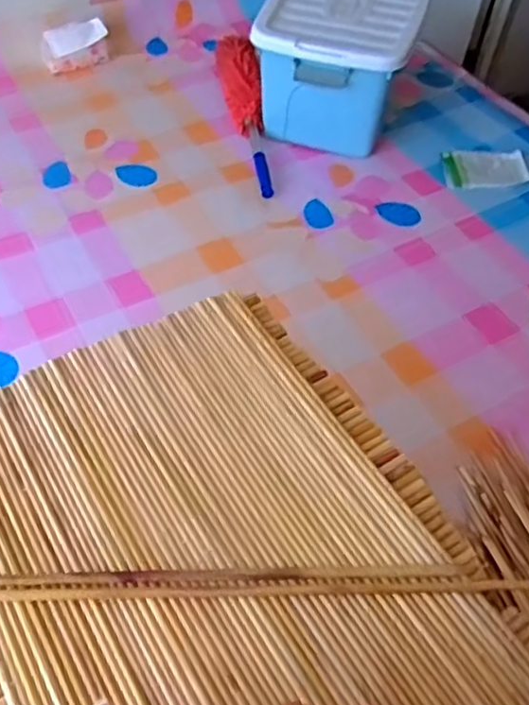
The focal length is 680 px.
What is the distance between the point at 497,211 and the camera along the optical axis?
4.306 feet

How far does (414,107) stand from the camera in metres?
1.51

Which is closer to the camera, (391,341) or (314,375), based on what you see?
(314,375)

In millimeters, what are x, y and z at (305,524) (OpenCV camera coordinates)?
(37, 157, 619)

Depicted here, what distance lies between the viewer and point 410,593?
1.921 feet

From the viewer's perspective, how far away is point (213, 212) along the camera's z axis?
4.080ft

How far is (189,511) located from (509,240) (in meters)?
0.92

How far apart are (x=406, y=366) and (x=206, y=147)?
2.012ft

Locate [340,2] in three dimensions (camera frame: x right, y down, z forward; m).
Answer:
(0.146, -0.677, 1.313)

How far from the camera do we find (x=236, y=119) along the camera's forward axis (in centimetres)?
138.5

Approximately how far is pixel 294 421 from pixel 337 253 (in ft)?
1.93

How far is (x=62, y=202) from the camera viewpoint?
1249 mm

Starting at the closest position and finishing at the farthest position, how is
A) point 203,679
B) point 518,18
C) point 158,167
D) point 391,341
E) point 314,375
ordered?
point 203,679, point 314,375, point 391,341, point 158,167, point 518,18

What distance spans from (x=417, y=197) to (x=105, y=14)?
0.83 metres

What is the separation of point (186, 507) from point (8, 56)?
1.41m

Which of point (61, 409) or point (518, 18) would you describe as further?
point (518, 18)

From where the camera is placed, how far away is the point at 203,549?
0.60m

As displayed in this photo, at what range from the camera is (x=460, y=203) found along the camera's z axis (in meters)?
1.29

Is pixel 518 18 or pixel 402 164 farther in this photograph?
pixel 518 18

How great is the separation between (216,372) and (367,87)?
755 mm

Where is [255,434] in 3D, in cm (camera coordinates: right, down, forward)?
(-0.9, 8.2, 67.5)

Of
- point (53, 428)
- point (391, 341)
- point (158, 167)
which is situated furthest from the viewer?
point (158, 167)

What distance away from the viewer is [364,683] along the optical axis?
54.2 centimetres
